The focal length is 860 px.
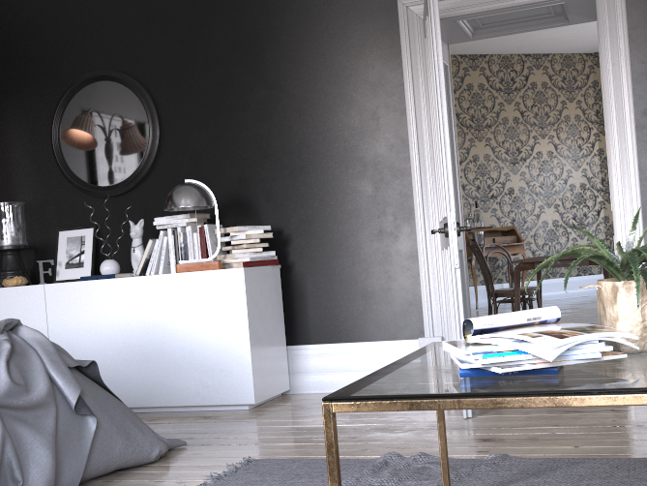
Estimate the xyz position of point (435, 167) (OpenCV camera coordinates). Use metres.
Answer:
(0.71, -0.47, 5.40)

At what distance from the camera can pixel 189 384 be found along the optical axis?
17.7 feet

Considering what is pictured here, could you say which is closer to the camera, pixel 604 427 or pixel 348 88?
pixel 604 427

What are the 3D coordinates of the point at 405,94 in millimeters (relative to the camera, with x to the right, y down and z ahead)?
(533, -959, 5557)

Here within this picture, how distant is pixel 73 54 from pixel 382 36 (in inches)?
94.2

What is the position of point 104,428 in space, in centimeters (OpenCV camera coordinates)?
(-97, 82, 382)

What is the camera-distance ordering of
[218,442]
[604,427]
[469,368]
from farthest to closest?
1. [218,442]
2. [604,427]
3. [469,368]

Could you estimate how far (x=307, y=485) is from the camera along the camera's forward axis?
3344 millimetres

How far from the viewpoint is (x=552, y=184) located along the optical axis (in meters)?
13.5

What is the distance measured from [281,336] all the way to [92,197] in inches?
73.3

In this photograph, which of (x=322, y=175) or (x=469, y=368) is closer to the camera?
(x=469, y=368)

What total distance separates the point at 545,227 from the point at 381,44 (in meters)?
8.52

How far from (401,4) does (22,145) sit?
310 centimetres

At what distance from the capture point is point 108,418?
12.7ft

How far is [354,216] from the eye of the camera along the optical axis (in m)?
5.71

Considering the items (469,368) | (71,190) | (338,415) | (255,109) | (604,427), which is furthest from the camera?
(71,190)

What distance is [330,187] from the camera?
577cm

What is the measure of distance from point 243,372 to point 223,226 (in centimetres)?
121

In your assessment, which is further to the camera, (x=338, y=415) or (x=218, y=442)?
(x=338, y=415)

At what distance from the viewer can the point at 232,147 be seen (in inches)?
237

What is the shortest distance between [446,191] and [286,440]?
4.95 ft

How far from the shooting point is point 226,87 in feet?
19.8

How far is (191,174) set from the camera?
6.13 metres
